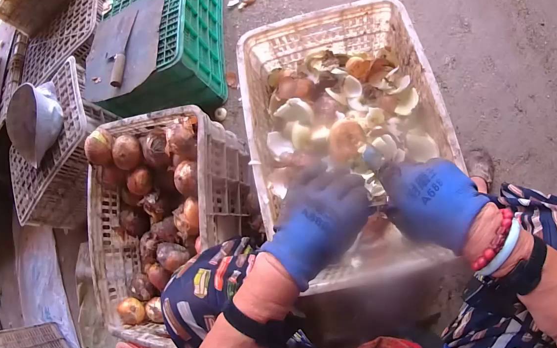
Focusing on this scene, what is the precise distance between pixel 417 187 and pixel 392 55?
0.51 m

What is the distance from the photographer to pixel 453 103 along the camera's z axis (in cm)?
73.6

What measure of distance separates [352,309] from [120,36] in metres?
0.98

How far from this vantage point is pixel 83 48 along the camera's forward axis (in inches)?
31.78

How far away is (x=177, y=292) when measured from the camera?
1.198ft

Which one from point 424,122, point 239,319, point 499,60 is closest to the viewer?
point 239,319

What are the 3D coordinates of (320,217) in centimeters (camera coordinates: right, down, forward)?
(4.2, 4.4, 30.3)

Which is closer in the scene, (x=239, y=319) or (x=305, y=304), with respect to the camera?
(x=239, y=319)

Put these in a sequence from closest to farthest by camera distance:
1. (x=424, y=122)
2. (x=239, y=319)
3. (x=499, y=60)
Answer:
1. (x=239, y=319)
2. (x=424, y=122)
3. (x=499, y=60)

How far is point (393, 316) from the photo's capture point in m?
0.67

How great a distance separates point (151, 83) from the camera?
697 millimetres

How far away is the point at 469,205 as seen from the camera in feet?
0.85

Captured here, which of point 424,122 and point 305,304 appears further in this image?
point 305,304

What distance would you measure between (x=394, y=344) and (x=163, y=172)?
0.59 meters

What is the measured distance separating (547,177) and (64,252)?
1800 millimetres

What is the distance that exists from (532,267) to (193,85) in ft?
2.61

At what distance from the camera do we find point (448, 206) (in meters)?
0.27

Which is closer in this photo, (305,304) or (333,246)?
(333,246)

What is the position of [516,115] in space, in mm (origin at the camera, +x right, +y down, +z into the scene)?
(684, -164, 674)

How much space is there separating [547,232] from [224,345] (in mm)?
414

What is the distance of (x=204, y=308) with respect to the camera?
35.1cm

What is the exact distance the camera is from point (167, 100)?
0.79 meters

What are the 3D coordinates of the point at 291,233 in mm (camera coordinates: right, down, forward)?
(13, 62, 311)
